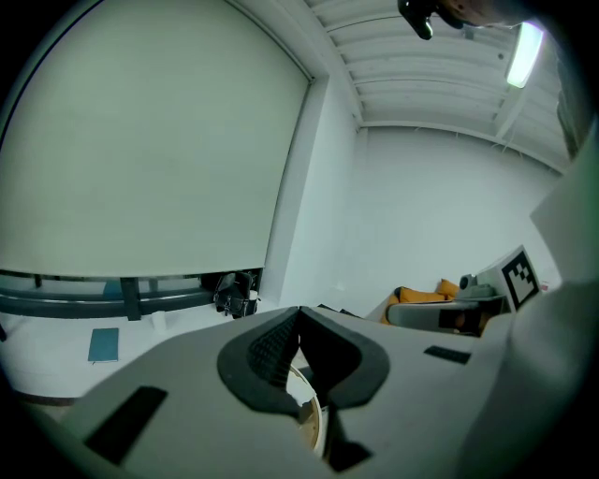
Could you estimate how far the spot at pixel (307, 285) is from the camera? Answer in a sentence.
The spot at pixel (307, 285) is at a depth of 135.8 centimetres.
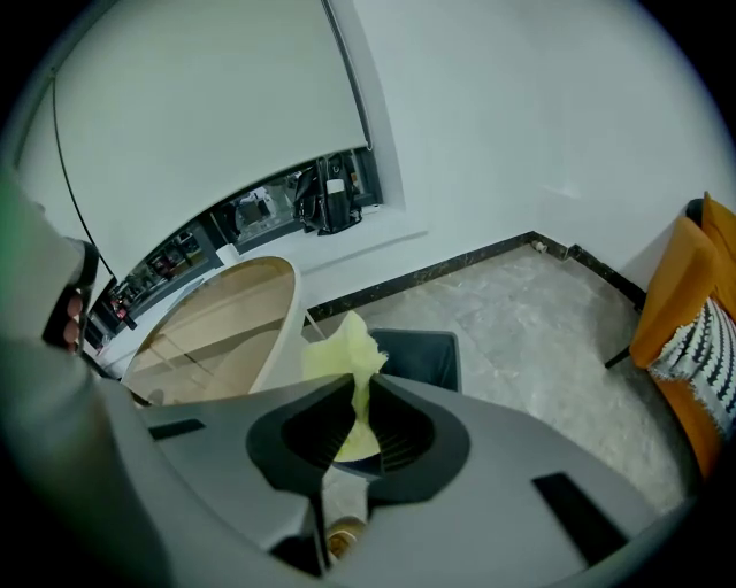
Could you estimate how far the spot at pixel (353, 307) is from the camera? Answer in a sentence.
The spot at pixel (353, 307) is at a depth of 86.1 centimetres.
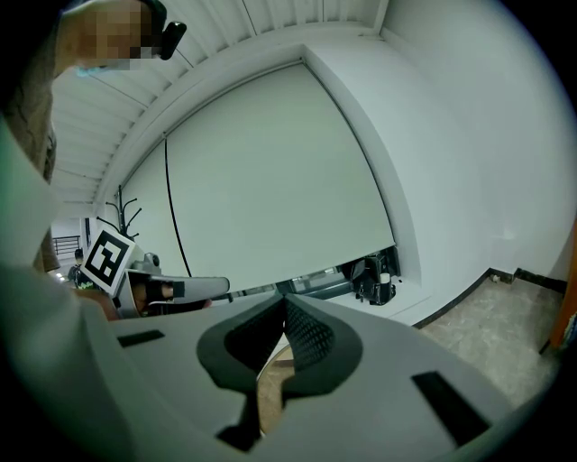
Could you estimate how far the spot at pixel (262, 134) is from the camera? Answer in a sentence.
The spot at pixel (262, 134) is at a depth of 92.2 centimetres.
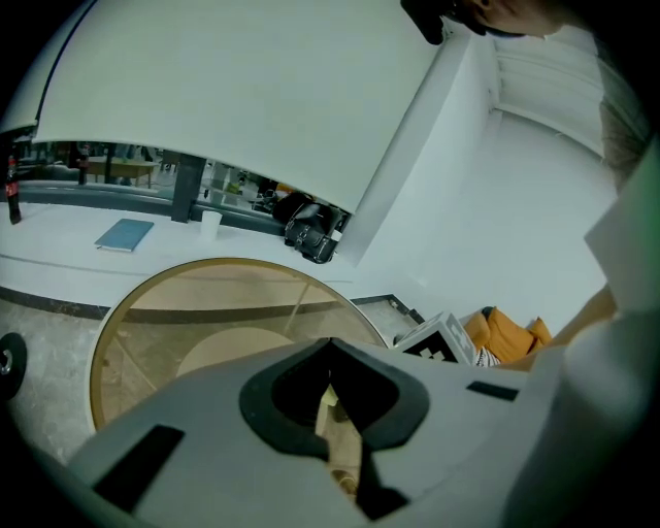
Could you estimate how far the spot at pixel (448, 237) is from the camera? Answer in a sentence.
The spot at pixel (448, 237) is at a depth of 137.6 centimetres.
